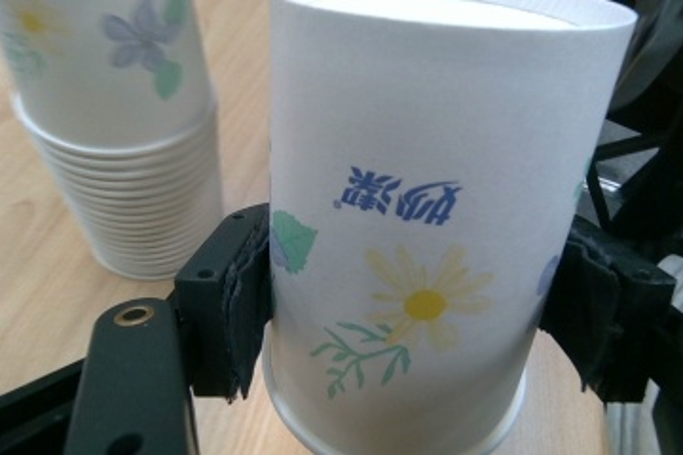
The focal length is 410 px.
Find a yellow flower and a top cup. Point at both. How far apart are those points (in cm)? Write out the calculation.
Yellow flower: at (435, 294), depth: about 6.7 cm
Top cup: at (105, 57), depth: about 12.5 cm
Offset across the image: about 11.0 cm
Depth offset = 12.5 - 6.7 = 5.8 cm
Straight-line distance = sqrt(offset across the image^2 + depth offset^2) = sqrt(11.0^2 + 5.8^2) = 12.4 cm
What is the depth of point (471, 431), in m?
0.087
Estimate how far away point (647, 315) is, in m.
0.072
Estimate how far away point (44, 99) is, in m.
0.134
